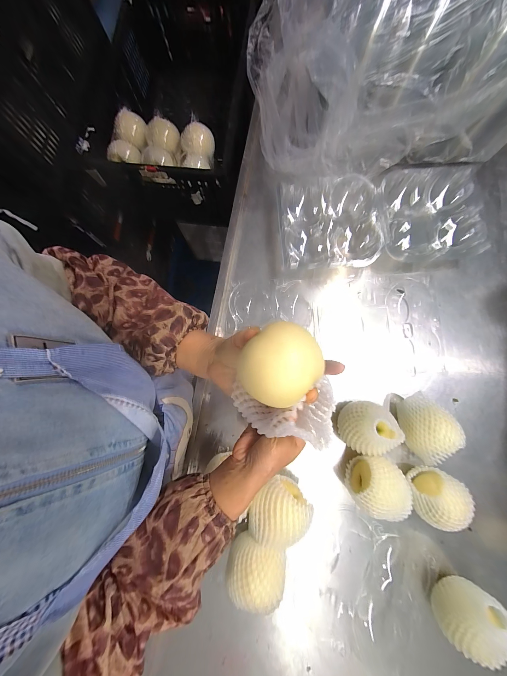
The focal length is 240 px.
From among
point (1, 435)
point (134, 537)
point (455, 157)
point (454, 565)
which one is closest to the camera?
point (1, 435)

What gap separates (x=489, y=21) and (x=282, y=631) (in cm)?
101.1

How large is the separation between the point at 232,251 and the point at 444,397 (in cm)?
52.0

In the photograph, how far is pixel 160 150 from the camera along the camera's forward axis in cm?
65.9

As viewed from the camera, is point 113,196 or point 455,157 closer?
point 455,157

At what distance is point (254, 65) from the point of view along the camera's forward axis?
56.9cm

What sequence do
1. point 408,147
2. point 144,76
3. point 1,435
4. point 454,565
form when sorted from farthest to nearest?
point 144,76 → point 408,147 → point 454,565 → point 1,435

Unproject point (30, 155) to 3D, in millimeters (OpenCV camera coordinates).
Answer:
(-493, -404, 526)

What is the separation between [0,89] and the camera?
464mm

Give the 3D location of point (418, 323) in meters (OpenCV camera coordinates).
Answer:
(0.336, -0.030, 0.485)

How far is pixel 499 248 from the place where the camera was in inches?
19.91

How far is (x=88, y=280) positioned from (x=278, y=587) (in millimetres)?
491

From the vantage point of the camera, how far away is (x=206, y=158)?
675mm

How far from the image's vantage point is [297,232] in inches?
20.18

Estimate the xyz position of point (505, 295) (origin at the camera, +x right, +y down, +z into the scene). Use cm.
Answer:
(53.2, -9.1, 50.2)

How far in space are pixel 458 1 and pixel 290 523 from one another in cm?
78.5

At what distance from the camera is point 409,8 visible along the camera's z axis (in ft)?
1.096

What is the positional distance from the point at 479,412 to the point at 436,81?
0.591 metres

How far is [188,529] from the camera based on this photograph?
0.241 metres

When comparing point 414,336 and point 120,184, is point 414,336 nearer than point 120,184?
Yes

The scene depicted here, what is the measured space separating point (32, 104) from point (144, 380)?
733 millimetres

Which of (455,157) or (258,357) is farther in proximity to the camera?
(455,157)

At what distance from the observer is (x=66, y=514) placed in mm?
167
